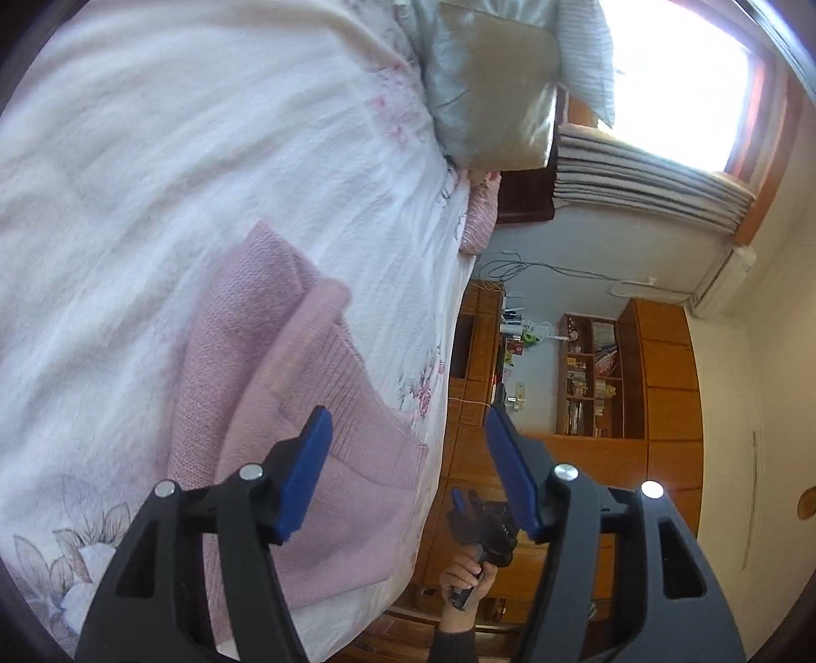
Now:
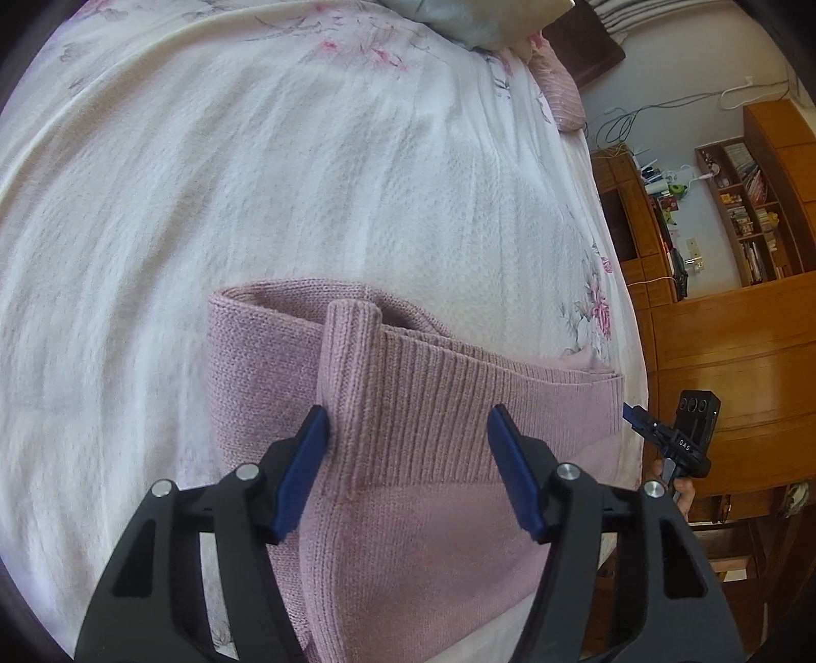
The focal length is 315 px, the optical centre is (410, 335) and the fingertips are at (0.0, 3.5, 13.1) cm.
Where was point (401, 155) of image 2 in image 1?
[368, 211]
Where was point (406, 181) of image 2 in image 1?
[360, 230]
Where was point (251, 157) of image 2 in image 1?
[303, 147]
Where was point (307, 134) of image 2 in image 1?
[335, 158]
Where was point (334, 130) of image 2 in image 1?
[348, 168]
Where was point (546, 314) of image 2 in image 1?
[390, 373]
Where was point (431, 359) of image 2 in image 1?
[340, 349]
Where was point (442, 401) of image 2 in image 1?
[334, 380]
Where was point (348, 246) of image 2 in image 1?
[313, 249]
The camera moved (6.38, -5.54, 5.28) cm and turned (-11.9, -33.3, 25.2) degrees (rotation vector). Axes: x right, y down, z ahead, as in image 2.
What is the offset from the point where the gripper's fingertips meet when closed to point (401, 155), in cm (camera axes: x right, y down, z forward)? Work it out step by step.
In image 1: (368, 211)
Lens distortion: too large to triangulate
Depth ~ 21.8 cm
Right of the camera ~ -0.7 cm
Down from the camera ~ -14.2 cm
From the fingertips = (right, down, depth) - fingertips = (-0.7, -14.2, 21.8) - (0.0, 3.5, 13.1) = (-0.7, -17.7, 8.7) cm
Between the fingers? no
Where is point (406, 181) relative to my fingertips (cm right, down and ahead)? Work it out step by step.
In image 1: (360, 230)
Lens distortion: too large to triangulate
Depth ~ 21.8 cm
Right of the camera ~ -0.3 cm
Down from the camera ~ -11.7 cm
From the fingertips = (right, down, depth) - fingertips = (-0.3, -11.7, 21.8) - (0.0, 3.5, 13.1) = (-0.3, -15.2, 8.7) cm
Between the fingers? no
